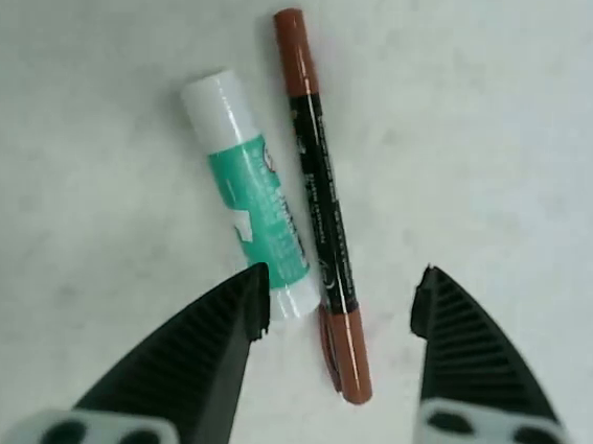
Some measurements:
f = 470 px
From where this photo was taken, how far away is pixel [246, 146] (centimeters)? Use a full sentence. The estimated depth of pixel [246, 146] from the camera is 14.4 cm.
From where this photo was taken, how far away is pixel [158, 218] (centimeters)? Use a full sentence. The estimated depth of pixel [158, 218] from the camera is 16.6 cm.
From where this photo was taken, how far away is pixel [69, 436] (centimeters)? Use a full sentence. The estimated depth of pixel [69, 436] from the camera is 7.2 cm.
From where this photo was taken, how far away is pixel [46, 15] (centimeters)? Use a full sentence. The estimated depth of pixel [46, 15] from the camera is 14.6 cm.
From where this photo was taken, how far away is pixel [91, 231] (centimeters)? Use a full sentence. The estimated depth of pixel [91, 231] from the camera is 16.6 cm.
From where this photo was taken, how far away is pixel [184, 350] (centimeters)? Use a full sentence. The estimated depth of pixel [184, 350] from the camera is 9.8 cm.
